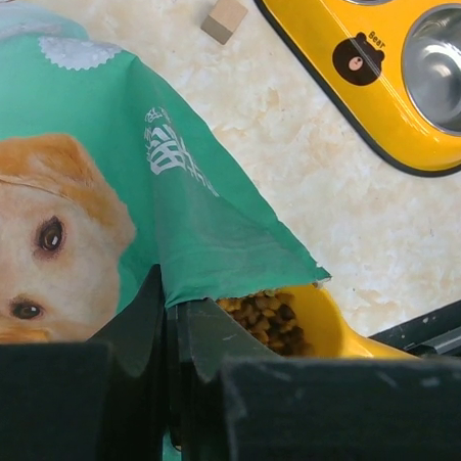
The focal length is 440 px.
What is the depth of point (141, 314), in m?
0.099
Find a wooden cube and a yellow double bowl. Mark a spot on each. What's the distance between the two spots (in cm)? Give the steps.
Wooden cube: at (229, 11), depth ≈ 42.6 cm
Yellow double bowl: at (407, 54), depth ≈ 45.9 cm
Offset in the image plane ≈ 19.3 cm
Depth offset = 45.9 - 42.6 = 3.3 cm
Straight-line distance = √(offset in the image plane² + depth offset²) = √(19.3² + 3.3²) = 19.6 cm
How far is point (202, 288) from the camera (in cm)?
11.3
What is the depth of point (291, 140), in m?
0.468
